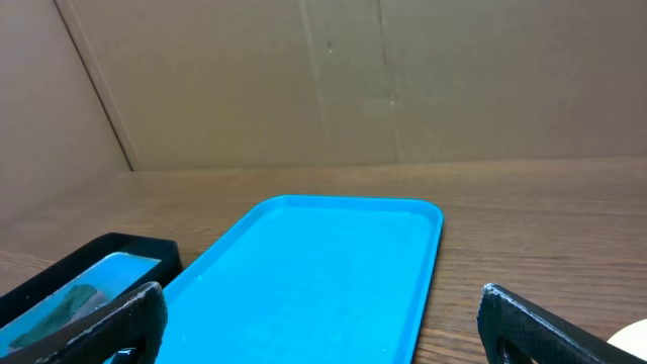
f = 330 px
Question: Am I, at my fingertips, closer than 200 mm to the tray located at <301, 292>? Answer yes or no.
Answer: no

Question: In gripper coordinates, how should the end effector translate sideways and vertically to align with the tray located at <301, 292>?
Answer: left 22 mm, down 191 mm

